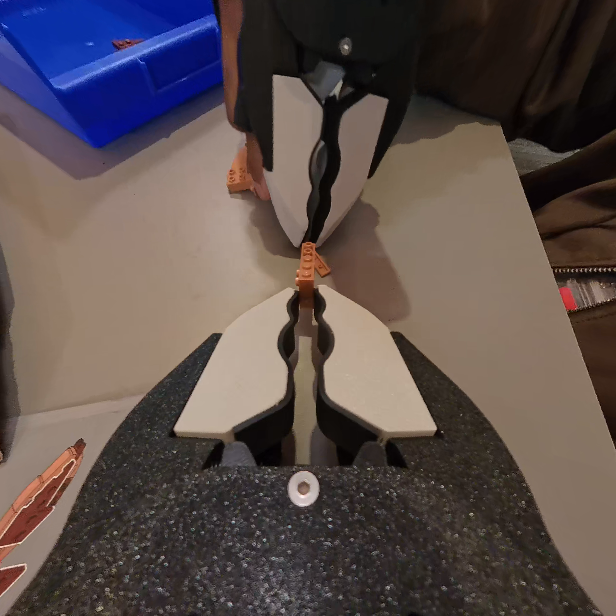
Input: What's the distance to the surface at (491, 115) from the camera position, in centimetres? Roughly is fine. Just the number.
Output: 29
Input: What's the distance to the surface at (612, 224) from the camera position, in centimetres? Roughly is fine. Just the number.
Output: 22
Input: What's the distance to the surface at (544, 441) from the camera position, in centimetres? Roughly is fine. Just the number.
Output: 15
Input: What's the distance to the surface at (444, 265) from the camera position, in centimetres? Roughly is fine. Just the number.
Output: 20
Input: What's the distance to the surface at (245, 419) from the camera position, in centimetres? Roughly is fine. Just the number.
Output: 7
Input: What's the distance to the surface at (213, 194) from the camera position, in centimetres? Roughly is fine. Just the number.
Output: 21
